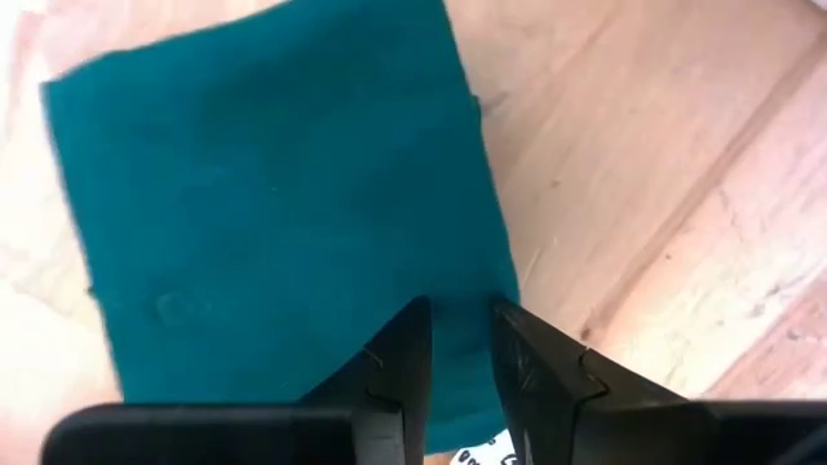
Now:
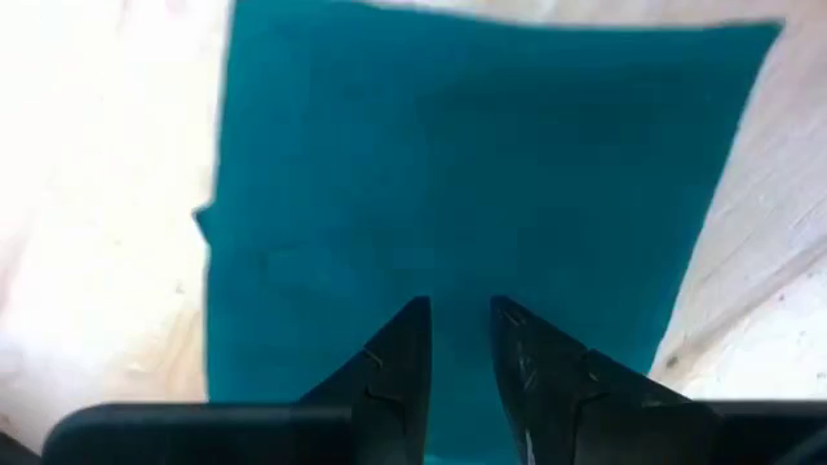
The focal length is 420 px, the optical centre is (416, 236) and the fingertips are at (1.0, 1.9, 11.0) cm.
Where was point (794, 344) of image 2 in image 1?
[690, 300]
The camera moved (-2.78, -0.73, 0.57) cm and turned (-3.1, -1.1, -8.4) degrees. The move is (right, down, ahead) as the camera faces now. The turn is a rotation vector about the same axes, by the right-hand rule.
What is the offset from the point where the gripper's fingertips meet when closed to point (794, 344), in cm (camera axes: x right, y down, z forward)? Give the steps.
In image 1: (690, 300)
Lens distortion: small
With the camera's turn undone = (690, 300) rotated by (3.1, 1.1, 8.4) degrees = (688, 318)
Shift in x = 688 − 794 = -106 px
Pixels from centre = 688 − 416 = 272 px
Depth = (focal length × move right − pixels from centre × move ahead) ÷ shift = (420 × (-2.78) − 272 × 0.57) ÷ (-106) = (-1167.6 − 155.04) ÷ (-106) = -1322.64 ÷ (-106) = 12.5 cm
Right of the camera ≈ 11.4 cm
Down from the camera ≈ 3.2 cm
From the fingertips = (right, down, depth) − fingertips = (11.4, 3.2, 12.5) − (1.0, 1.9, 11.0) = (10.4, 1.3, 1.5) cm
Is that point where the fingertips would close? no
